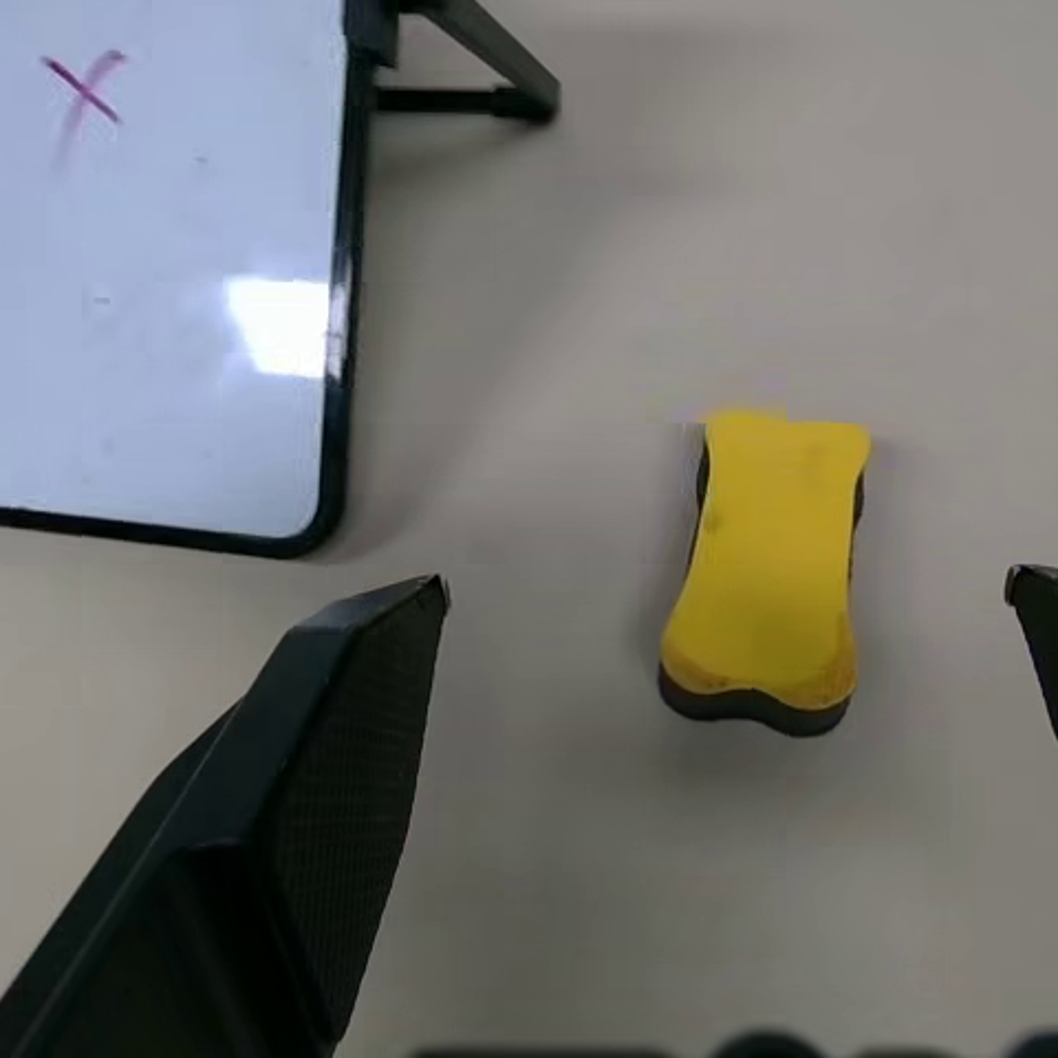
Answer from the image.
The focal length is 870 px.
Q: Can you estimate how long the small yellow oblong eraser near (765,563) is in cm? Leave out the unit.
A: 6.7
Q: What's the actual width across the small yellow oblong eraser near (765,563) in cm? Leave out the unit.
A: 3.4
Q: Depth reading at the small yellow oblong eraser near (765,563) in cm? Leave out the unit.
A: 18.2
